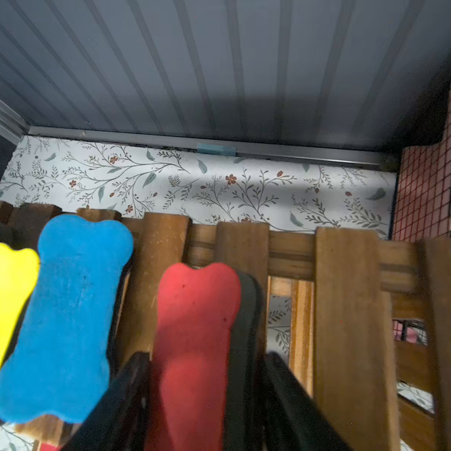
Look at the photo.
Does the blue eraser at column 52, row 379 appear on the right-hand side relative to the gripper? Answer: no
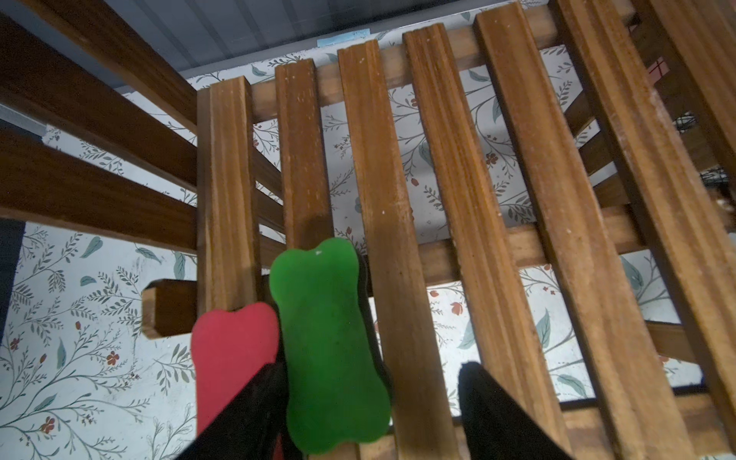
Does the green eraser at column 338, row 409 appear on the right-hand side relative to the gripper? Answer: no
